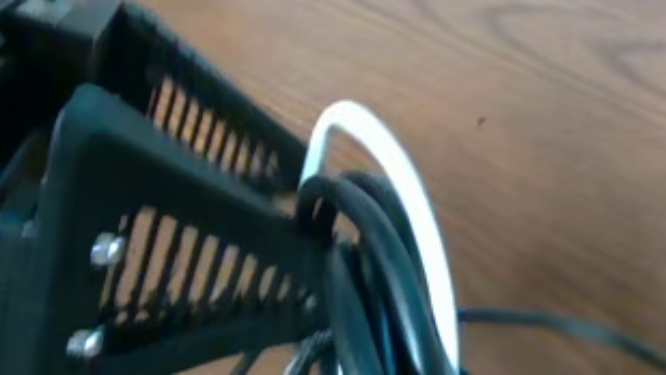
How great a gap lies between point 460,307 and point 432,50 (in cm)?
25.7

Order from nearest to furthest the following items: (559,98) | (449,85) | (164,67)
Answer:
(164,67) < (559,98) < (449,85)

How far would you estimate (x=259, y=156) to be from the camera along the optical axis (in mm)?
233

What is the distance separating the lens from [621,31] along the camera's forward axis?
53.9cm

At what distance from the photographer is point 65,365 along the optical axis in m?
0.140

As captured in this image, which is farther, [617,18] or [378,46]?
[378,46]

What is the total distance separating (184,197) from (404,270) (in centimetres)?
5.4

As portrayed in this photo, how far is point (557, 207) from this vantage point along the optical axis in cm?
43.7

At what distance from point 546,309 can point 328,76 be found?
0.293 meters

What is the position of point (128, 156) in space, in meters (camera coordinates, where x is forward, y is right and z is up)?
(0.127, -0.036, 0.005)

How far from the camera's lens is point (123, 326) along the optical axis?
149mm

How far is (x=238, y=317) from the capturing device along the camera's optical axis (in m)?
0.159

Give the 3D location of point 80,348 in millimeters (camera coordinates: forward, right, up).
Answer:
(140, -49, -32)

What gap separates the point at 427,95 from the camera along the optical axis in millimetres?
547

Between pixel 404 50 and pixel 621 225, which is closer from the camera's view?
pixel 621 225

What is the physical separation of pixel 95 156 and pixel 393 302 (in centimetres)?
6.0

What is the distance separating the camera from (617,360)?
14.01 inches

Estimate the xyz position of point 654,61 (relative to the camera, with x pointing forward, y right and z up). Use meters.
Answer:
(0.506, 0.238, 0.094)

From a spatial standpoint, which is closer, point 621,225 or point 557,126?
point 621,225

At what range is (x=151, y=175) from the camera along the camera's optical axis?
0.430 feet

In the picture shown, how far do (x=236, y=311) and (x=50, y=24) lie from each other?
0.078 m

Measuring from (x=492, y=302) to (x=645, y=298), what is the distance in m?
0.086

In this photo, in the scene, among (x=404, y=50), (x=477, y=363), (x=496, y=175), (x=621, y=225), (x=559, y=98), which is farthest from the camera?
(x=404, y=50)
